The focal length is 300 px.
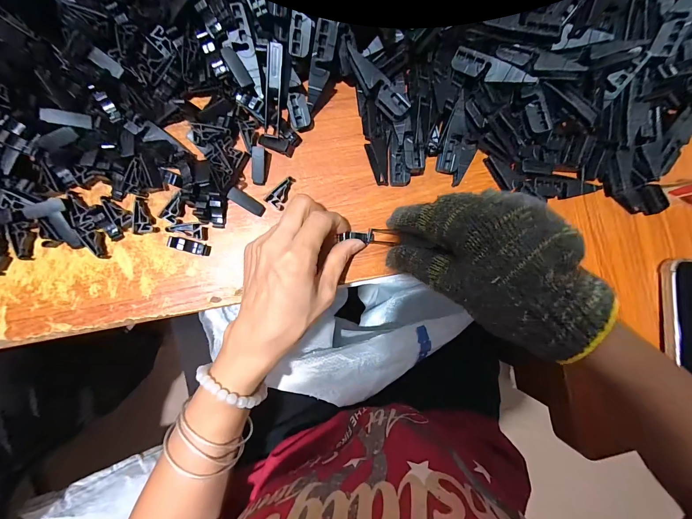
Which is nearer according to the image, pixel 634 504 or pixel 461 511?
pixel 461 511

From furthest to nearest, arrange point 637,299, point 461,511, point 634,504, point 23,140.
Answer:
point 634,504 > point 637,299 > point 23,140 > point 461,511

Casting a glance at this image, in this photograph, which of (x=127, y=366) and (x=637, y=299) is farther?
(x=127, y=366)

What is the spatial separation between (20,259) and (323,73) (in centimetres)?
28.5

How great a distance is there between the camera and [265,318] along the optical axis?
0.684 feet

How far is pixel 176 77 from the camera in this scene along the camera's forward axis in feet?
0.773

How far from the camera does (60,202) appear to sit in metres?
0.234

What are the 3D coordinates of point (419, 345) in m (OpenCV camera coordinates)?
(0.077, 0.090, 0.316)

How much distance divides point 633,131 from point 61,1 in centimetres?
46.3

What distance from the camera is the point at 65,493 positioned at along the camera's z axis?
0.504m

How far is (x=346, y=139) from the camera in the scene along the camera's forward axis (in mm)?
271

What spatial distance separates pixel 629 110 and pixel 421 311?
284 millimetres

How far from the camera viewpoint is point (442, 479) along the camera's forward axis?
19.5 centimetres

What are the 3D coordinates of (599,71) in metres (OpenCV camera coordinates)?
(0.198, -0.146, 0.234)

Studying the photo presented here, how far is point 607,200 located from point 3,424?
754mm

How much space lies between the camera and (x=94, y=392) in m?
0.502

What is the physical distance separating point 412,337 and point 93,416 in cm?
57.2

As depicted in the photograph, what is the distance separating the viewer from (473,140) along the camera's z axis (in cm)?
26.7

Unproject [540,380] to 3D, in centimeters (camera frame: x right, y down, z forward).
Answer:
(20.9, 13.0, 32.4)

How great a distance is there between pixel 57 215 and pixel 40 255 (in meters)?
0.041

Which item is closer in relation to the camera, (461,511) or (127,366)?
(461,511)

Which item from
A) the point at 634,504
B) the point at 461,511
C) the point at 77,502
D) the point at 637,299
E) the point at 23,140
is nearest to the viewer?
the point at 461,511

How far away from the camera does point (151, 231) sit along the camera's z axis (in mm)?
249
